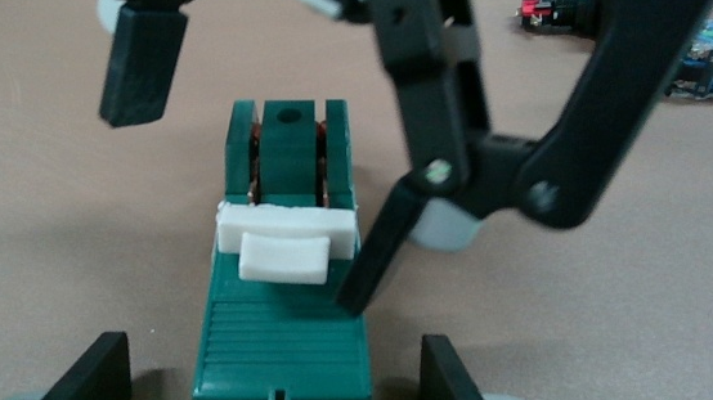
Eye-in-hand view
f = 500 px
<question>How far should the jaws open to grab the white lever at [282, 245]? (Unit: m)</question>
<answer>roughly 0.012m</answer>
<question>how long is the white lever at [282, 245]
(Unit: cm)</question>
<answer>I'd guess 2.3cm.</answer>
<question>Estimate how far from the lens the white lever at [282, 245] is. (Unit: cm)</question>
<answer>The depth is 13.2cm.</answer>
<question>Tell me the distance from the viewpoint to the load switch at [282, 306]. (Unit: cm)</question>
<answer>Maybe 13.3cm.</answer>
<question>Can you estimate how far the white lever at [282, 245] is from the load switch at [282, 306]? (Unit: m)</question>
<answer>It comes to 0.017m.</answer>
